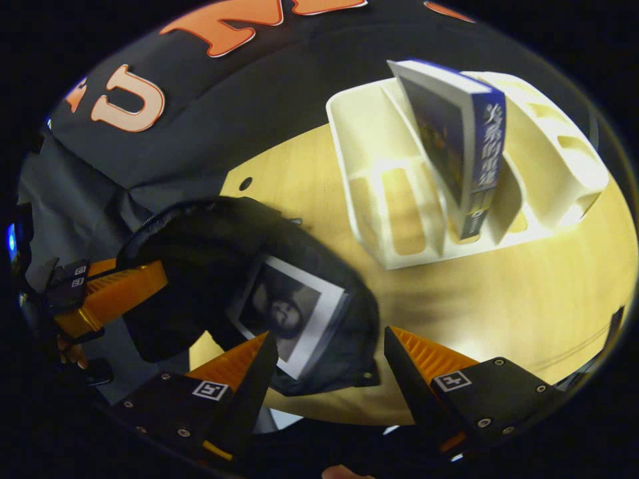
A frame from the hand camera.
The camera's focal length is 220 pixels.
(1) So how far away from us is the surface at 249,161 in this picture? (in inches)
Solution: 26.4
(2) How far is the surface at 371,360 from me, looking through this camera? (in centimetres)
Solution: 23.4
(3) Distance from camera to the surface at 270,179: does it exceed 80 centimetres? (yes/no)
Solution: No.
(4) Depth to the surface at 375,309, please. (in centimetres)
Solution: 27.0
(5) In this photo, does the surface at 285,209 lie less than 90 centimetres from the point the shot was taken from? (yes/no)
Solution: Yes.
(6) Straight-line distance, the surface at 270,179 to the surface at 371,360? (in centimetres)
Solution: 52.4
